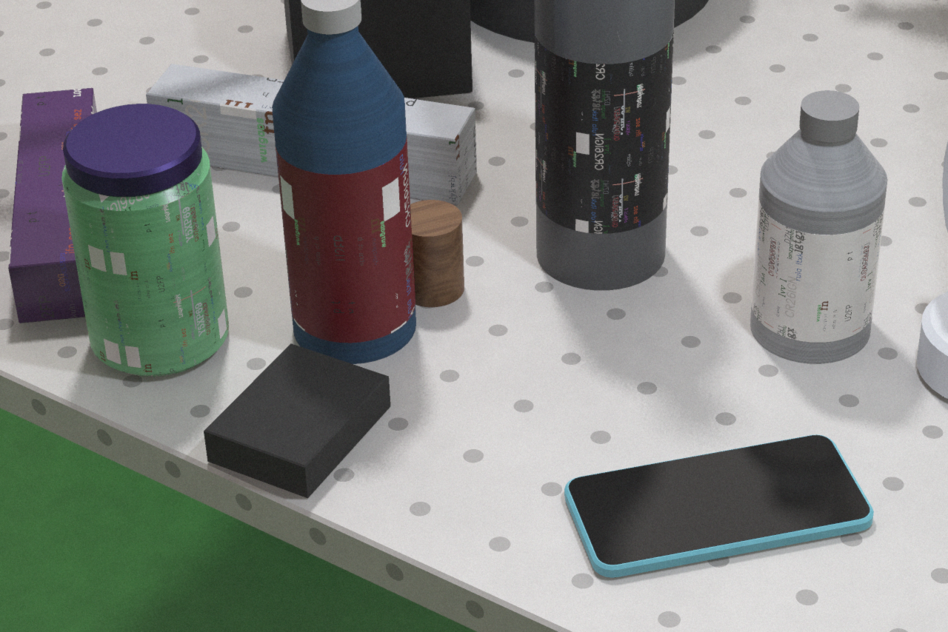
- What is the true 3D distance from the bottle at (818, 237) to the box at (298, 419)? Reply in plain English.
- The box at (298, 419) lies at a distance from the bottle at (818, 237) of about 288 mm.
- For my depth test, please say which of the spot at (529, 117) and the box at (298, 419) is the farther object. Reply in plain English.
- Depth comparison of the spot at (529, 117) and the box at (298, 419): the farther is the spot at (529, 117).
- please estimate depth for the spot at (658, 524)
Reply in plain English.
- Along the camera's viewing axis, the spot at (658, 524) is 1044 mm out.
- Check the photo: how much farther is the spot at (892, 186) than the spot at (377, 119)? Reply in plain English.
- The additional distance from the camera to the spot at (892, 186), beyond the spot at (377, 119), is 209 mm.
